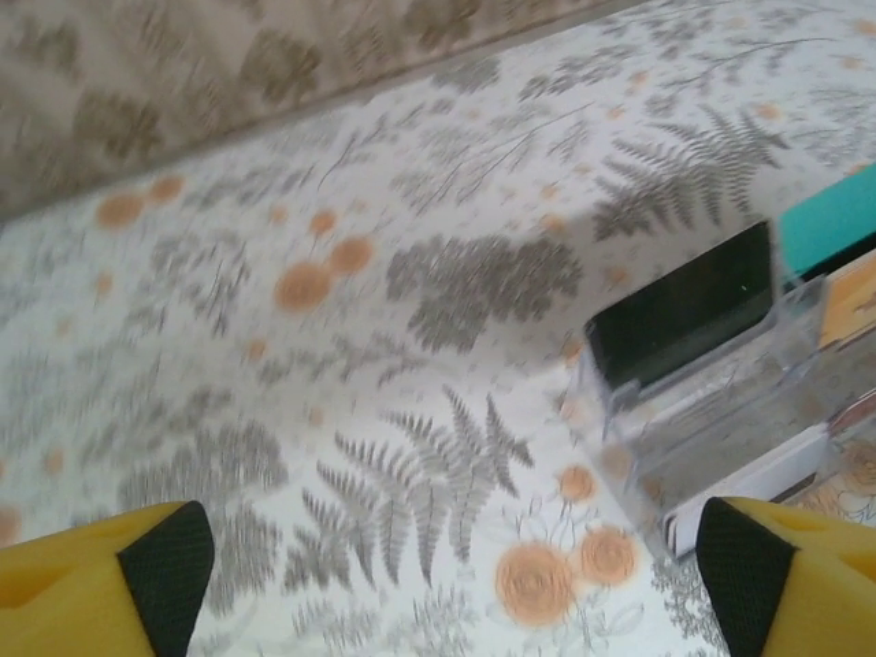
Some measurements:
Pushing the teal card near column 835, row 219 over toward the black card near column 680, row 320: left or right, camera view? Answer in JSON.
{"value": "left"}

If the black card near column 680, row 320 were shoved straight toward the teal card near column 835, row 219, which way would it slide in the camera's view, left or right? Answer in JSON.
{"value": "right"}

